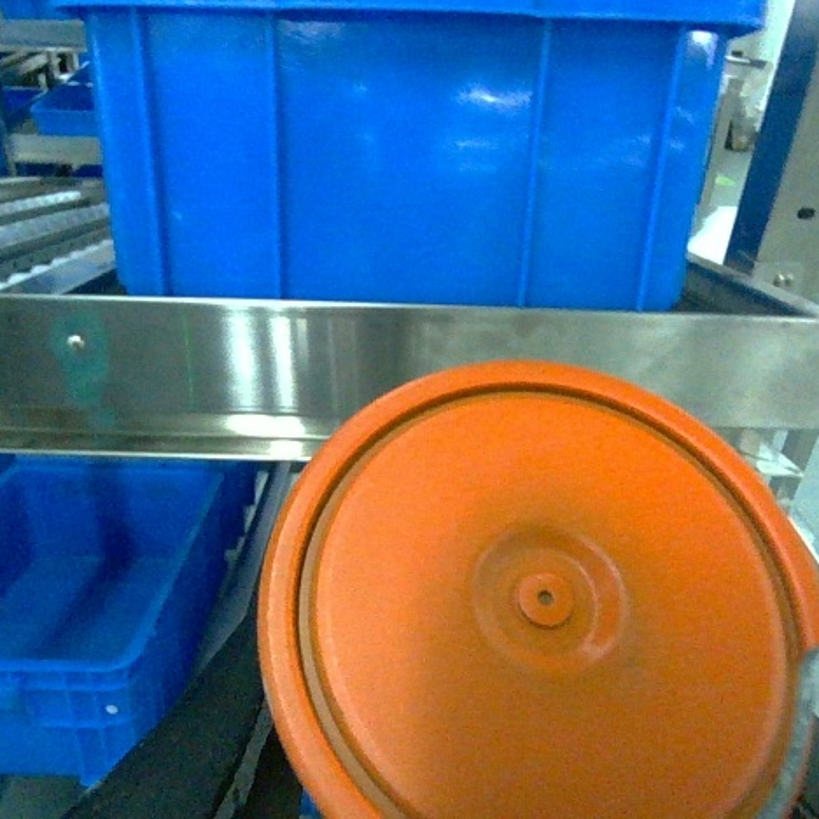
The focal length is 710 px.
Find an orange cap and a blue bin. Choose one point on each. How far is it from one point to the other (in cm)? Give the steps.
Orange cap: pixel (543, 604), depth: about 6.4 cm
Blue bin: pixel (387, 140), depth: about 35.8 cm
Offset across the image: about 15.9 cm
Depth offset = 35.8 - 6.4 = 29.4 cm
Straight-line distance = sqrt(offset across the image^2 + depth offset^2) = sqrt(15.9^2 + 29.4^2) = 33.4 cm
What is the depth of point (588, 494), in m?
0.07
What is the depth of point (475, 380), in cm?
6.7
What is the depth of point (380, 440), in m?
0.07
